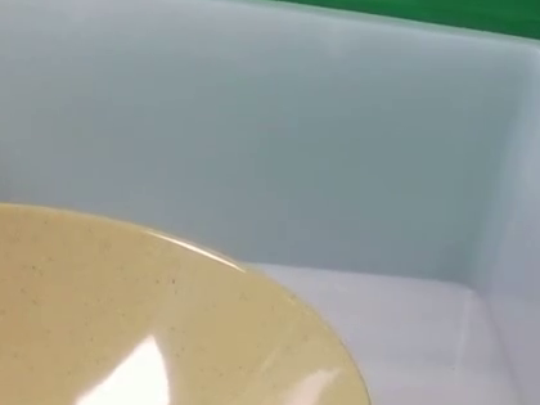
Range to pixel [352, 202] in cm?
~65.8 cm

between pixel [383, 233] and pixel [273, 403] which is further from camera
pixel [383, 233]

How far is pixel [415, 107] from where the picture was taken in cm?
~63.4 cm

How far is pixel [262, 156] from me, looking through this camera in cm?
~64.5 cm

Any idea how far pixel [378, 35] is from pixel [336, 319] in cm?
~15.5 cm

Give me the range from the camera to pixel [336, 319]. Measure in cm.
~62.9 cm

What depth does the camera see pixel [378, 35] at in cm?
~61.8 cm

